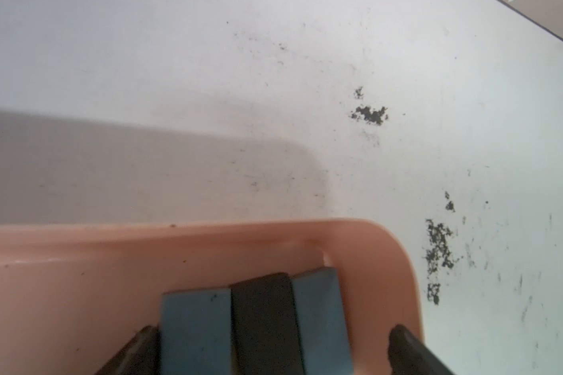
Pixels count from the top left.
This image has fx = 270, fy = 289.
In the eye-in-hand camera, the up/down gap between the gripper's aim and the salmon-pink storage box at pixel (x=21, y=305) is 20 mm up.
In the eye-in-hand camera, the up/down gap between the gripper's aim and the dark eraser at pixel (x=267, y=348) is 10 mm down.
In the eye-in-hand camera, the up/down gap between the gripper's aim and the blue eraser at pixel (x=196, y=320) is 7 mm up.
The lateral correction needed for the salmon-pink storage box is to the left.
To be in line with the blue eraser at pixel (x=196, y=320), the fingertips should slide 28 mm left.
